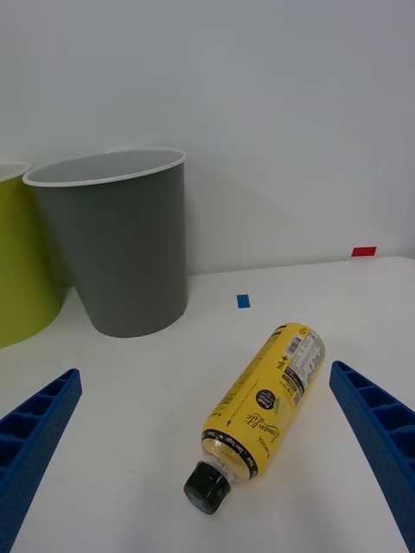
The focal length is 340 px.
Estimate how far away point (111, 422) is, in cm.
36.5
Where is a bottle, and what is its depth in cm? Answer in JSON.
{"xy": [264, 402], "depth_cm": 29.8}
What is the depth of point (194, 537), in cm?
26.4
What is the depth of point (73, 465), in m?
0.33
